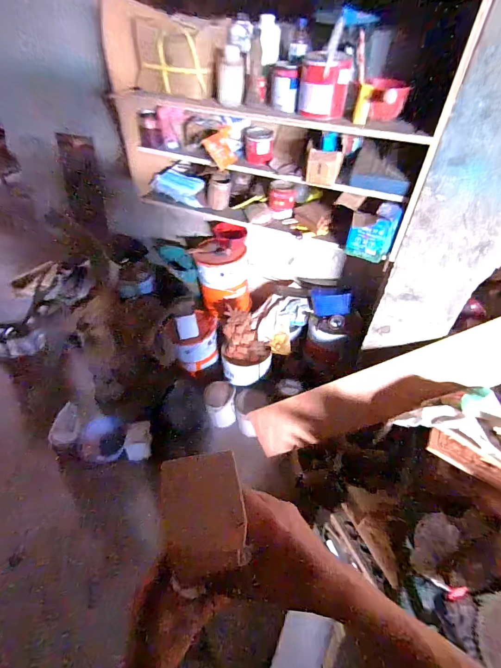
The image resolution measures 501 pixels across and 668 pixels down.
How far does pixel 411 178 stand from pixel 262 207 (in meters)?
0.588

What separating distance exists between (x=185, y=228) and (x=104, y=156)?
63.1 cm

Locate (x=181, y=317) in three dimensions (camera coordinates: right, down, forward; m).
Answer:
(-0.386, -0.092, 1.876)

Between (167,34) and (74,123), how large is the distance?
1.041 meters

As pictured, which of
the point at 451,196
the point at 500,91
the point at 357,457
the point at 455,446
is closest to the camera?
the point at 500,91

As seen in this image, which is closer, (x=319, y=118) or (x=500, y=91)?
(x=500, y=91)

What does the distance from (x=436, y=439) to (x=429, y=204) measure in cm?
83.6

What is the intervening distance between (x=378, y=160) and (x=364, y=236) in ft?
0.800

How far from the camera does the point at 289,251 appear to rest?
1912 mm

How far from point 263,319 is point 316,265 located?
0.427m

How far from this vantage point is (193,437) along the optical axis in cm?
174.7

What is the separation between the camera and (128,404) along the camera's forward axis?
174.5 cm

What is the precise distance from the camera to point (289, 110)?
1136mm

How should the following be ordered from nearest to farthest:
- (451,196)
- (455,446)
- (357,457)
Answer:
(451,196)
(455,446)
(357,457)

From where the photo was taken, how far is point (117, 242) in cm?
202.4

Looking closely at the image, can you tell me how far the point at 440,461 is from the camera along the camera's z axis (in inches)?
49.02

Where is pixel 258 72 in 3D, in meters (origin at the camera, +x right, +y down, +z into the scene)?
(0.027, -0.882, 1.135)

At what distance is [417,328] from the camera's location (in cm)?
138.2

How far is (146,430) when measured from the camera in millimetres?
1705

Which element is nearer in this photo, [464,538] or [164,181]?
[464,538]

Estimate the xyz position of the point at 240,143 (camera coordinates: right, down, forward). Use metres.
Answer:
(-0.040, -0.758, 1.342)

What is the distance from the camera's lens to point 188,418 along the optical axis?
69.68 inches
